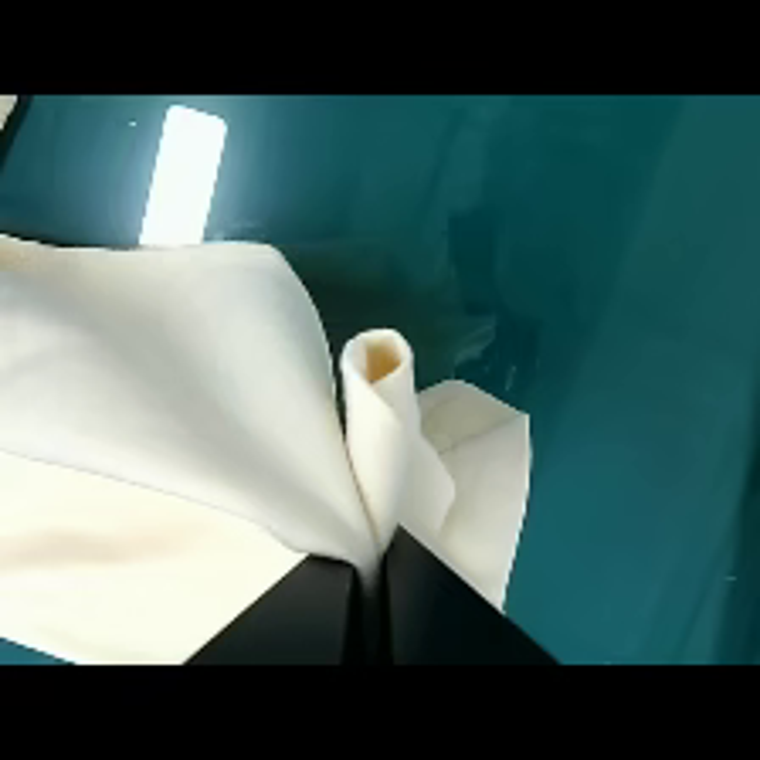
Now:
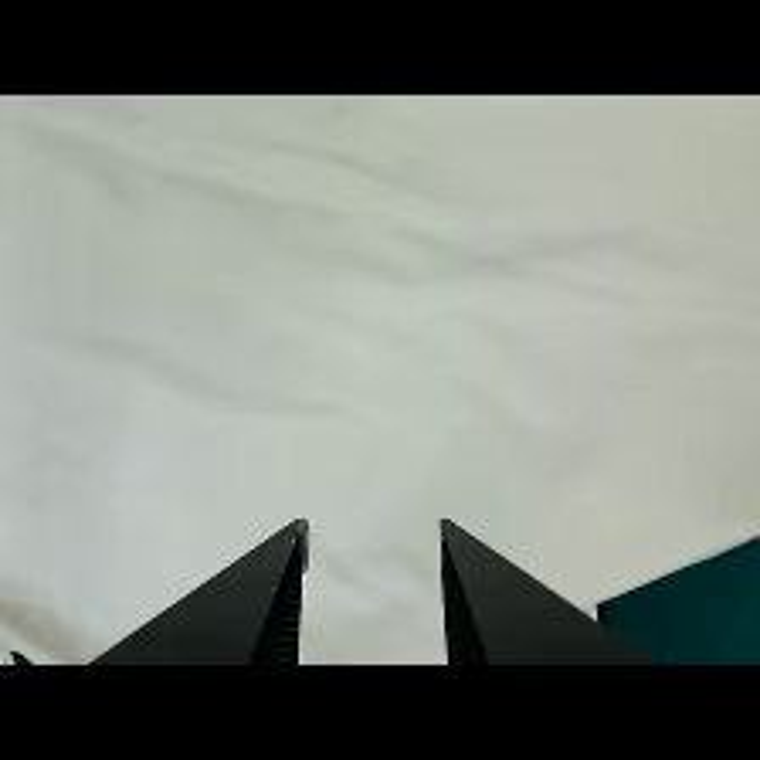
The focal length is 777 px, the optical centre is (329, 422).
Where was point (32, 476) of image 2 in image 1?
out of view
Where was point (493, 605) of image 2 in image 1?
on the gripper
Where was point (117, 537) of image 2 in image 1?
out of view
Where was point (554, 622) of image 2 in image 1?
on the gripper
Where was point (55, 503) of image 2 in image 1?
out of view
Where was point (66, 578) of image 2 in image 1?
out of view
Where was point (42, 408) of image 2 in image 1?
out of view
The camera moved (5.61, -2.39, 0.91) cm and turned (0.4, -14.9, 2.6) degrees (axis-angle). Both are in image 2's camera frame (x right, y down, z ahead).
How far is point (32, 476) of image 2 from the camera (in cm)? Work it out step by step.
Same point in image 1: out of view, so can't triangulate
Depth by eye ≈ 49.5 cm
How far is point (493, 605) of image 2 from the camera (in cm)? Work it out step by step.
Same point in image 1: it moves with the camera, so can't triangulate
Depth by eye ≈ 12.2 cm
